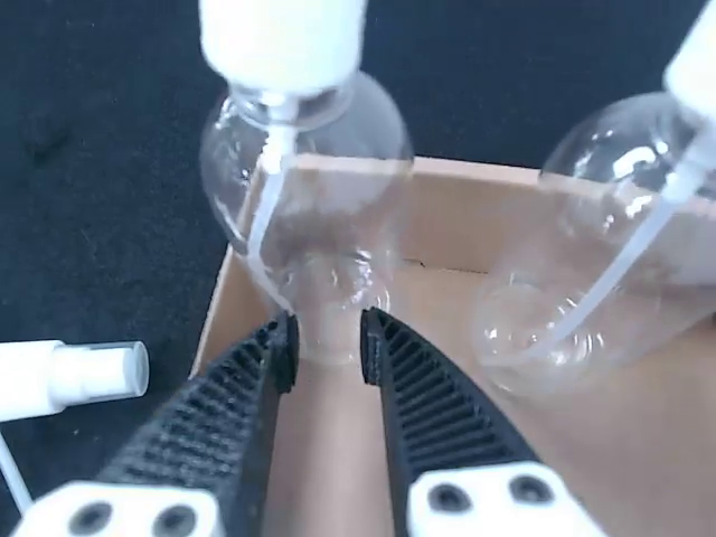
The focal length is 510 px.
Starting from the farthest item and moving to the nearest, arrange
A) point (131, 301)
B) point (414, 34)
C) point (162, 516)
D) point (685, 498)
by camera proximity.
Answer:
point (414, 34), point (131, 301), point (685, 498), point (162, 516)

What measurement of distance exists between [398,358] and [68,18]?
237 millimetres

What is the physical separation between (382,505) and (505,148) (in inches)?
5.42

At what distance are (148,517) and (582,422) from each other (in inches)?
5.16

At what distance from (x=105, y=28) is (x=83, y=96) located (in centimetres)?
4.1

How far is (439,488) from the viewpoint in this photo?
0.255ft

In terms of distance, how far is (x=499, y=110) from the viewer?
21.0 centimetres

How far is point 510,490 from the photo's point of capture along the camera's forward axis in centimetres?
7.7

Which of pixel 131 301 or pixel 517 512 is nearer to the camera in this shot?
pixel 517 512

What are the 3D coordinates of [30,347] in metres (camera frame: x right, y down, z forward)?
(-0.100, 0.027, 0.160)

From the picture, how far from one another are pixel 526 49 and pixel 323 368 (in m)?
0.16

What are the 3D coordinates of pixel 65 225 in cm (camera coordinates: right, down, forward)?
(-10.8, -1.4, 19.3)

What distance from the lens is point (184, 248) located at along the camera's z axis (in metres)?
0.19

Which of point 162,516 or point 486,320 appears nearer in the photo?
point 162,516

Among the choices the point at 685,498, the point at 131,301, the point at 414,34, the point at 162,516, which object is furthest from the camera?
the point at 414,34

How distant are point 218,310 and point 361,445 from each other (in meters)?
0.06

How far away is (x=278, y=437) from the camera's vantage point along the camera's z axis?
158 millimetres

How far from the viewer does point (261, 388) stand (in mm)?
102

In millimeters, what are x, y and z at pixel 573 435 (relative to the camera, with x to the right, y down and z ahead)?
(67, 52, 154)

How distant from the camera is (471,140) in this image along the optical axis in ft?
0.67

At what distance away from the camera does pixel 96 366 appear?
0.16 metres

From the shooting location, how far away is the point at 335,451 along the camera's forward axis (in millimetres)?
156

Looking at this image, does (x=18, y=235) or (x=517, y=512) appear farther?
(x=18, y=235)
